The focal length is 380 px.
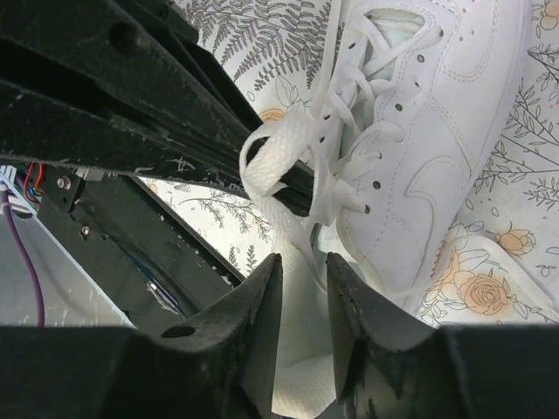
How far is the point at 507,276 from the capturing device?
226 millimetres

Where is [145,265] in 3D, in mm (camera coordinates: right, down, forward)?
(-132, 56, 382)

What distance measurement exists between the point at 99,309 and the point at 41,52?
1.293 feet

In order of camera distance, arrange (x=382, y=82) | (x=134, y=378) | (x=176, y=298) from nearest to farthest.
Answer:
(x=134, y=378) → (x=382, y=82) → (x=176, y=298)

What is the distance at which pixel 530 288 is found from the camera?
0.220m

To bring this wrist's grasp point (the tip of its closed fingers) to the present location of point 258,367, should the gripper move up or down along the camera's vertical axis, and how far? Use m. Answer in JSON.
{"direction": "down", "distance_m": 0.018}

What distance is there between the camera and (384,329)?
7.3 cm

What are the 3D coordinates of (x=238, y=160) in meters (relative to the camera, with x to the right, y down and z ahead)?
(-0.013, -0.016, 0.122)

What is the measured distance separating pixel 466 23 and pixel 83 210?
0.393m

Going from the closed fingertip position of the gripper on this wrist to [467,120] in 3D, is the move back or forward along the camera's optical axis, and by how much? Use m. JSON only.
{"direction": "forward", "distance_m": 0.026}

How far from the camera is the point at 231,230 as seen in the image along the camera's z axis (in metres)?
0.327

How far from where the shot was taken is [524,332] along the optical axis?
3.2 centimetres

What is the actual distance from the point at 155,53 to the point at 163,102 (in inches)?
0.49

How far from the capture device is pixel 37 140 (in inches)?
3.86

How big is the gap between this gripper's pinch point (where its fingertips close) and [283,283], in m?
0.012

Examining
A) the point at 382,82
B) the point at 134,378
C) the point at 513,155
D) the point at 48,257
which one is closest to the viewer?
the point at 134,378

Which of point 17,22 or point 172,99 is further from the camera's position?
point 172,99

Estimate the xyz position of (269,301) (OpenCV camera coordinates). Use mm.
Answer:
(-3, 28, 113)

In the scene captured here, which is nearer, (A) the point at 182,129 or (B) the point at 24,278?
(A) the point at 182,129

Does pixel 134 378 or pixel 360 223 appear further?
pixel 360 223

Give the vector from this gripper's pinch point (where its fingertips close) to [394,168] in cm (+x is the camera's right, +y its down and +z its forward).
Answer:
(4.1, -3.8, 1.5)

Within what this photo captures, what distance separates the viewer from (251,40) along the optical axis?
0.296 meters

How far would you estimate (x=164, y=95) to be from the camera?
0.106 meters

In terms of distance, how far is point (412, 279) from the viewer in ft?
0.576

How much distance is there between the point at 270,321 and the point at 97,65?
83mm

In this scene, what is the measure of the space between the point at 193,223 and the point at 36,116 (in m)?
0.255

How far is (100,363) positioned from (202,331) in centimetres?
4.3
